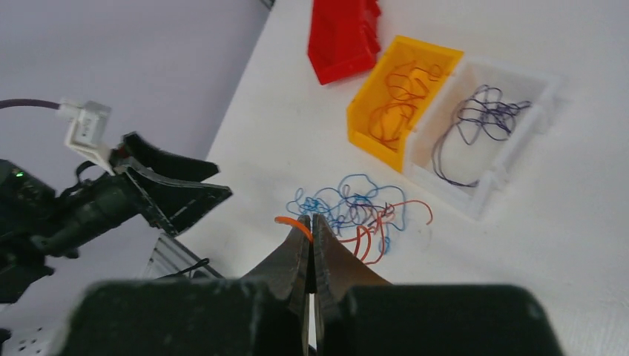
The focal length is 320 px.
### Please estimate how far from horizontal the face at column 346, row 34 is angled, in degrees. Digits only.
1

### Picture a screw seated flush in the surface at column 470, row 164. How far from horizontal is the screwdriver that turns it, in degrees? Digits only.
87

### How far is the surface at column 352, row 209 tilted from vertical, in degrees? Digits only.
89

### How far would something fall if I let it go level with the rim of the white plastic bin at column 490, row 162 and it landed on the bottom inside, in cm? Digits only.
7.6

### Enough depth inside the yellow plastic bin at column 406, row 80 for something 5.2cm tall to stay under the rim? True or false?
True.

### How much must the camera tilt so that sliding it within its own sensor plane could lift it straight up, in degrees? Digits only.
50

